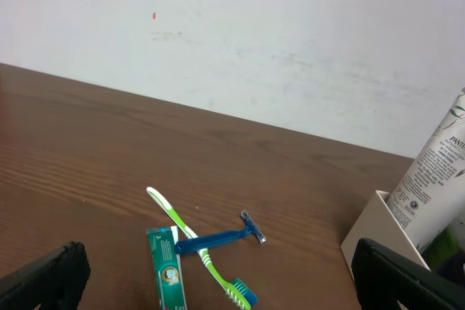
In pixel coordinates where y counts downward from the top row, which of the toothpaste tube @ x=163, y=236 or the white tube @ x=444, y=180 has the larger y value? Answer: the toothpaste tube
Moving leftward in the image from the white tube @ x=444, y=180, is the gripper heading toward or away from the toothpaste tube @ x=163, y=236? Answer: toward
Taking error as where the robot ended minus where it should be, in image x increasing rightward: if it should be at the white tube @ x=444, y=180 but ended at the toothpaste tube @ x=163, y=236, is the error negative or positive? Answer: negative
